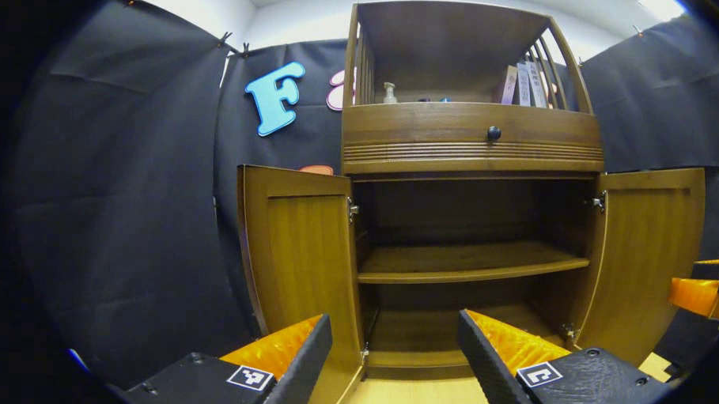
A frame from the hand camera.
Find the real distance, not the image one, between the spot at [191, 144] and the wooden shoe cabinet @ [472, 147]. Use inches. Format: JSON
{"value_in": 34}

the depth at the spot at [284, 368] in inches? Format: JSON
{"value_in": 3}

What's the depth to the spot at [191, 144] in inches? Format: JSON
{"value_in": 28}

